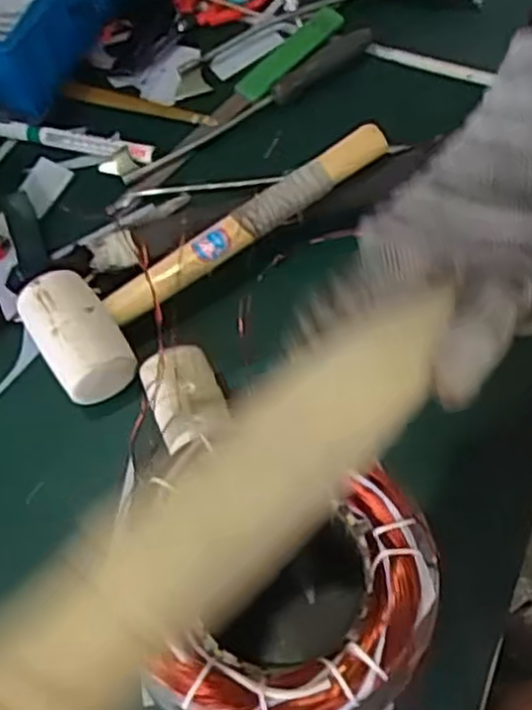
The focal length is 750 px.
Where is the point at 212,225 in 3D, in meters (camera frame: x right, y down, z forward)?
(-0.038, -0.094, 0.563)

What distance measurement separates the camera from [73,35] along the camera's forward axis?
675mm

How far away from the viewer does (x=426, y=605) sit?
12.71 inches

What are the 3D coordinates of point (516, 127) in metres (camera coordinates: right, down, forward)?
(0.097, -0.087, 0.287)

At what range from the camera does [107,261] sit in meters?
0.580

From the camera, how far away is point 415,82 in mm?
654

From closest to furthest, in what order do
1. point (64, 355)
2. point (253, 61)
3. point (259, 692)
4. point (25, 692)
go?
point (25, 692) < point (259, 692) < point (64, 355) < point (253, 61)

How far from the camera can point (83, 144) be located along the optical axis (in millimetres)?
651

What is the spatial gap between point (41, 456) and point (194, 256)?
17.9 centimetres

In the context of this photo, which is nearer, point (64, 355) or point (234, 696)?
point (234, 696)

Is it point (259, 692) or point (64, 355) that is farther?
point (64, 355)

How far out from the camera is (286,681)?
0.310 meters

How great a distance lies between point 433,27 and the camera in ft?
2.233

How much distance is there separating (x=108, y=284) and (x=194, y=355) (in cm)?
11.1

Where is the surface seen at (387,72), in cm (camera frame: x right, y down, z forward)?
(10.6, -24.3, 65.6)

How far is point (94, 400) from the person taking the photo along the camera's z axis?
1.775ft

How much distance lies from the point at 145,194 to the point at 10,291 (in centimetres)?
12.9

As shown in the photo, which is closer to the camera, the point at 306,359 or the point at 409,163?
the point at 306,359

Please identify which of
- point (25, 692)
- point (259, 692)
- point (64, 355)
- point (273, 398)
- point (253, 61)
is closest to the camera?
point (25, 692)

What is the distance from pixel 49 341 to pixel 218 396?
0.126 meters

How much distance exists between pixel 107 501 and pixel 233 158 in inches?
11.59

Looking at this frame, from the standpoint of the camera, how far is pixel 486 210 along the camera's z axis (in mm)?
277

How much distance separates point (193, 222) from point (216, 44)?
211mm
